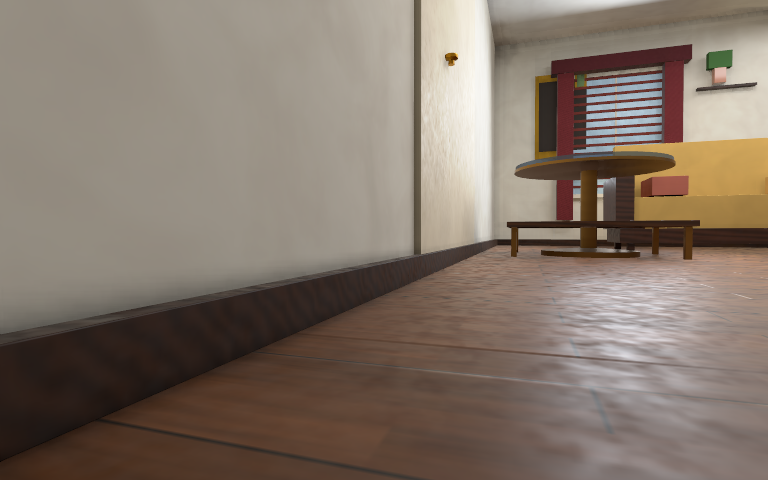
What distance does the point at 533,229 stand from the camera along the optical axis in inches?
234.72

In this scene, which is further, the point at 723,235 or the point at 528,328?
the point at 723,235

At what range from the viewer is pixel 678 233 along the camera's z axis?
12.984ft

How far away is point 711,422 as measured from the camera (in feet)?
1.286

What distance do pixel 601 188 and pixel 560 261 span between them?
3608 mm

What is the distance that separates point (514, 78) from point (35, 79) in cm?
639.2

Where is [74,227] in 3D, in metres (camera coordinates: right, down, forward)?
(-0.310, -0.013, 0.425)

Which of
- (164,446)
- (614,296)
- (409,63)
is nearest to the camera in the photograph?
(164,446)

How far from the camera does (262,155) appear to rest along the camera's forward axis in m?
0.728

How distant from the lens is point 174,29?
545 millimetres

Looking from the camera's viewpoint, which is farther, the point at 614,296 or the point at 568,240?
the point at 568,240

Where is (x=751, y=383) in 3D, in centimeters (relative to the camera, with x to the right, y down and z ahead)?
(42.7, 16.7, 49.4)

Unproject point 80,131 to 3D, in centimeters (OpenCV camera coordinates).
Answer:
(-30.7, -11.0, 43.0)

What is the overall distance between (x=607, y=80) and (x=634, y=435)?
633.1 cm

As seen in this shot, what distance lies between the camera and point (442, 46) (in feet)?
6.991

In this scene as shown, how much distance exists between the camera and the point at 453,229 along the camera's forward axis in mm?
2487

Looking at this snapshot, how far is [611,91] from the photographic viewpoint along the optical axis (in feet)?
18.351

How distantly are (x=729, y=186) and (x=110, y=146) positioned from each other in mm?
5414

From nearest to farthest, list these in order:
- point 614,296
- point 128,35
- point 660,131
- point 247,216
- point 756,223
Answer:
point 128,35
point 247,216
point 614,296
point 756,223
point 660,131

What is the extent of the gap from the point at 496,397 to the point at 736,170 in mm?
5213

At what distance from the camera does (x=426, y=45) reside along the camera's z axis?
1.789 m

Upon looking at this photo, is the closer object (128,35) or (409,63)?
(128,35)

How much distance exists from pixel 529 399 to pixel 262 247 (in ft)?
1.590
